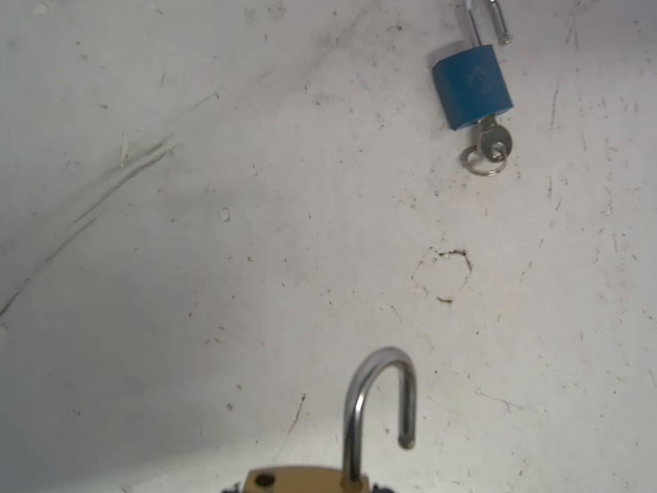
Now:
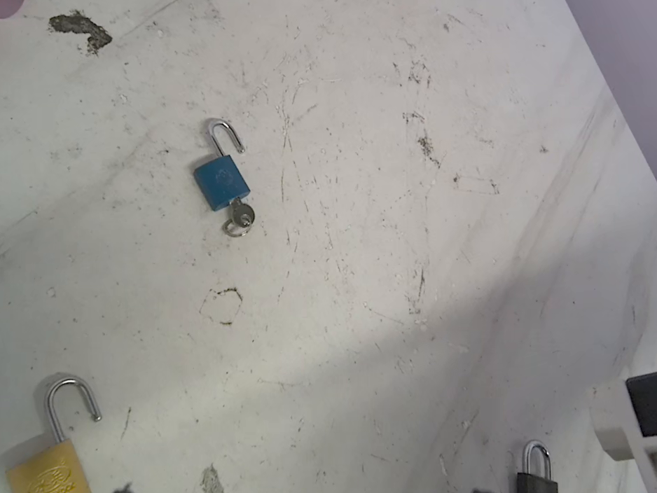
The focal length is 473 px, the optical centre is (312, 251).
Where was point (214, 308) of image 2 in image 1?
[432, 275]
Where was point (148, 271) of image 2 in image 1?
[351, 205]
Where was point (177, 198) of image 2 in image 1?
[404, 103]
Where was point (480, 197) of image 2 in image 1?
out of view
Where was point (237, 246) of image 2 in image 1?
[476, 189]
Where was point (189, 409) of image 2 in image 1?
[379, 412]
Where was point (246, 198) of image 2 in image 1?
[503, 117]
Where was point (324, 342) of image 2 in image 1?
[576, 354]
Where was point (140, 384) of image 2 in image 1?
[321, 365]
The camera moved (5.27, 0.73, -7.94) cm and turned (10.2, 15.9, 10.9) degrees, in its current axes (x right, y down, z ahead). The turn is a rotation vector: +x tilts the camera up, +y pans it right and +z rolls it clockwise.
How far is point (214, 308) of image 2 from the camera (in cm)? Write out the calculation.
In image 1: (432, 275)
Lens distortion: small
With the camera's turn undone = (432, 275) rotated by (-10.2, -15.9, -10.9) degrees = (310, 348)
Shift in x = 310 - 214 = 96 px
Pixels from centre = 310 - 312 = -2 px
Depth = (focal length * move right - pixels from centre * move ahead) / shift = (473 * 5.27 - (-2) * (-7.94)) / 96 = (2492.71 - 15.88) / 96 = 2476.83 / 96 = 25.8 cm
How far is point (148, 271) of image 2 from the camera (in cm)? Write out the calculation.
In image 1: (351, 205)
Lens distortion: small
With the camera's turn undone = (351, 205) rotated by (-10.2, -15.9, -10.9) degrees = (217, 295)
Shift in x = 217 - 148 = 69 px
Pixels from centre = 217 - 312 = -95 px
Depth = (focal length * move right - pixels from centre * move ahead) / shift = (473 * 5.27 - (-95) * (-7.94)) / 69 = (2492.71 - 754.3) / 69 = 1738.41 / 69 = 25.2 cm
